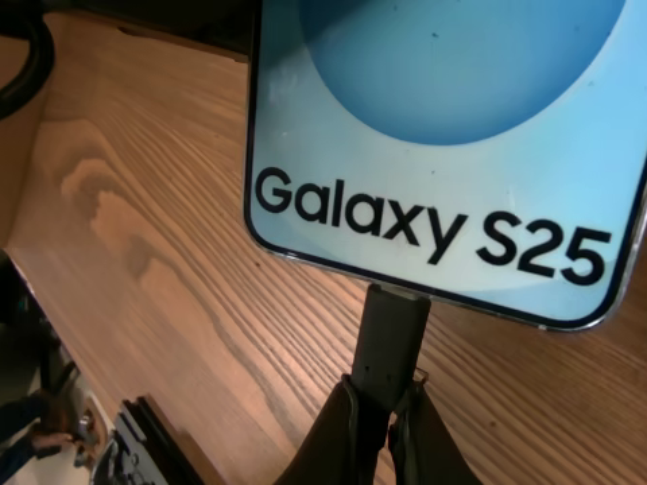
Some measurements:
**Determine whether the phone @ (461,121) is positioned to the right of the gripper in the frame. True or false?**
True.

